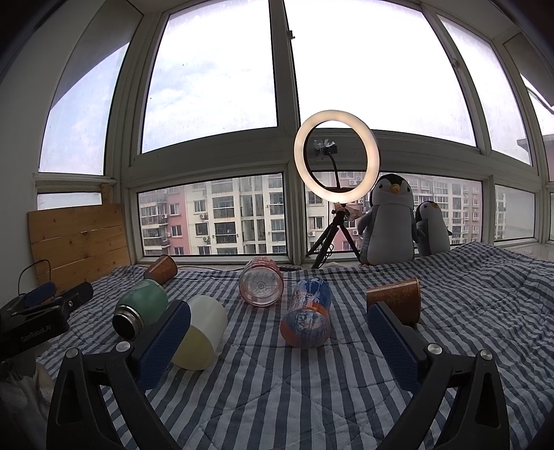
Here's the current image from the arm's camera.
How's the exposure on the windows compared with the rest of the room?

The windows are very bright and partly washed out, while the room is dimmer.

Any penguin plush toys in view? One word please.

Yes

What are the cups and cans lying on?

Striped, wrinkled fabric

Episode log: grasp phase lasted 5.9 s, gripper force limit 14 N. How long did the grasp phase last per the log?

5.9 s

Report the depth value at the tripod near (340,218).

23.2 inches.

